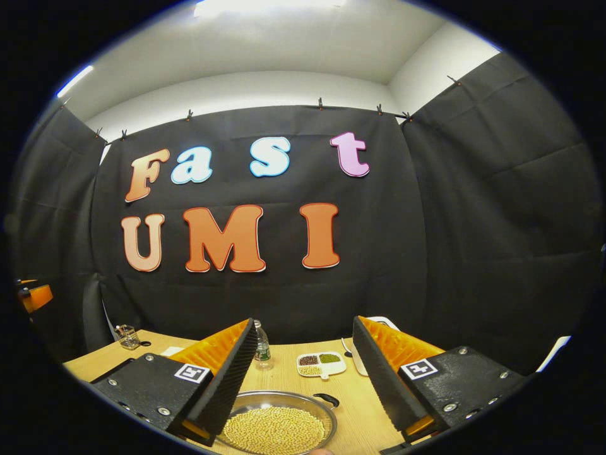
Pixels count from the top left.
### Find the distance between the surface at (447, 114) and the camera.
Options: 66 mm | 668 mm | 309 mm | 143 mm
668 mm

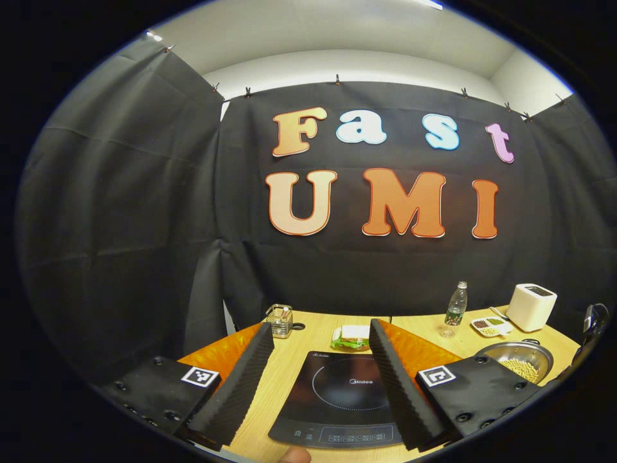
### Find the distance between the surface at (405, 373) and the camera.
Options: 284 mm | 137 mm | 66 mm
66 mm

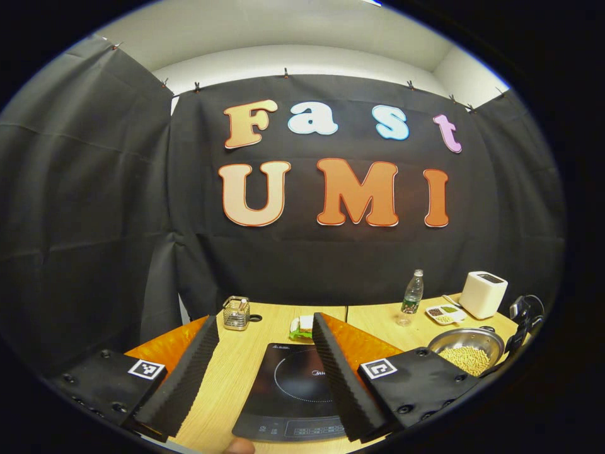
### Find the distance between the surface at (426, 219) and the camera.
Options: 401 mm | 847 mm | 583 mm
847 mm

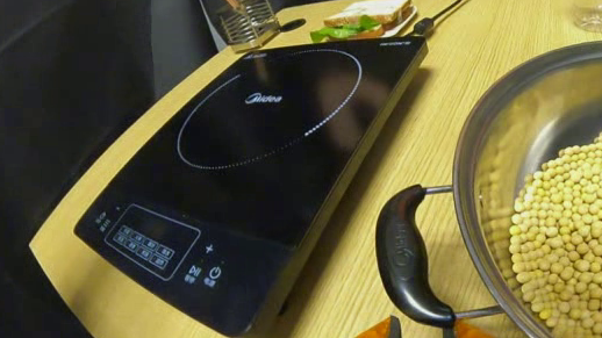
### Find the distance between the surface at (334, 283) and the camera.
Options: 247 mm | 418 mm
247 mm

